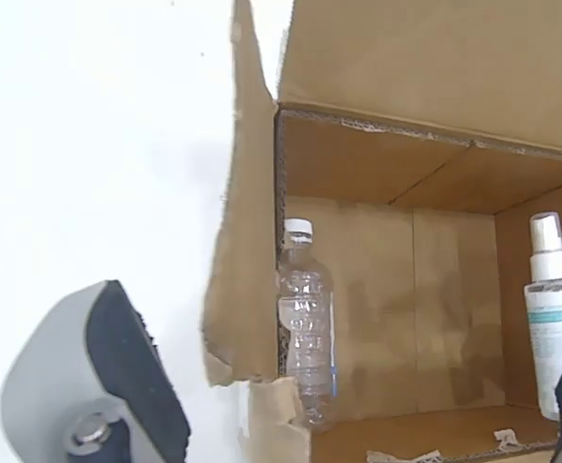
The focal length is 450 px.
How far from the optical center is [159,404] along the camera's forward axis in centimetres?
9.7

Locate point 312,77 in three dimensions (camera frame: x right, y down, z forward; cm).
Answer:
(2.0, -9.5, 29.2)

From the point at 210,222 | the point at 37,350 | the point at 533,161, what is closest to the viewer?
the point at 37,350

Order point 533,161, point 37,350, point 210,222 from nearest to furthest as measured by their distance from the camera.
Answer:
point 37,350
point 533,161
point 210,222

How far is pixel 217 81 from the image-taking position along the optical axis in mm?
467

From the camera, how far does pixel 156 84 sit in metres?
0.452

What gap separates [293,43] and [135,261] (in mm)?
231

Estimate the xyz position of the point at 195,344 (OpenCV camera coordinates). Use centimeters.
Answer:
(-7.5, 10.0, 40.3)

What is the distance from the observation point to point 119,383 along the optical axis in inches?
3.51

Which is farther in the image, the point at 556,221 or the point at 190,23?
the point at 190,23

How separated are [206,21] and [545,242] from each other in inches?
14.86

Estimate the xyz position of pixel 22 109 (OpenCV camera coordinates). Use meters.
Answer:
(-0.212, -0.099, 0.419)

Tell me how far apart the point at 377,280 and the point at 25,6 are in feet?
1.306

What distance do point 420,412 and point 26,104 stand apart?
45.4 centimetres

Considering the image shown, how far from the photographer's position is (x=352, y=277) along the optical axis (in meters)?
0.449

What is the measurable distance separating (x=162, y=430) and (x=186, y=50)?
43.4cm

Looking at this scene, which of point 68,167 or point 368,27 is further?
point 68,167

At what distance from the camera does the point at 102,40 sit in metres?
0.449

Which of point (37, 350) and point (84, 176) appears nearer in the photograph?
point (37, 350)

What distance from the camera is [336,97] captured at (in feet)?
0.995

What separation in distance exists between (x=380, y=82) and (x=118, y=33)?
10.75 inches

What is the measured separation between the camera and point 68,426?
0.079m

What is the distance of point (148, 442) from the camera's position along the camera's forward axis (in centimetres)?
8.2
